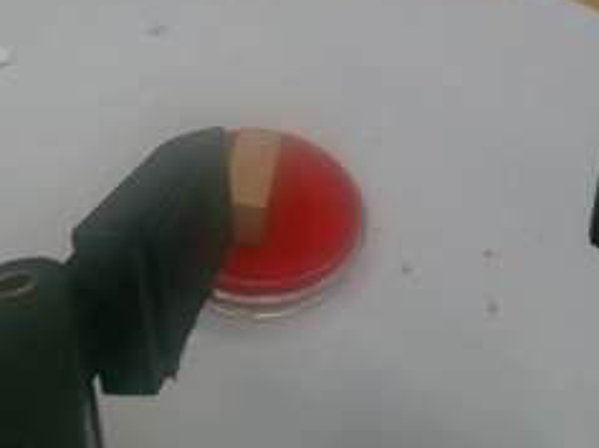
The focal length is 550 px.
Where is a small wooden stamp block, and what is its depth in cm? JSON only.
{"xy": [254, 186], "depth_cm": 17.6}
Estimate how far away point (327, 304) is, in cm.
19.5
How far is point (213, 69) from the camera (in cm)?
27.3
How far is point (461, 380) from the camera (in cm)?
18.7
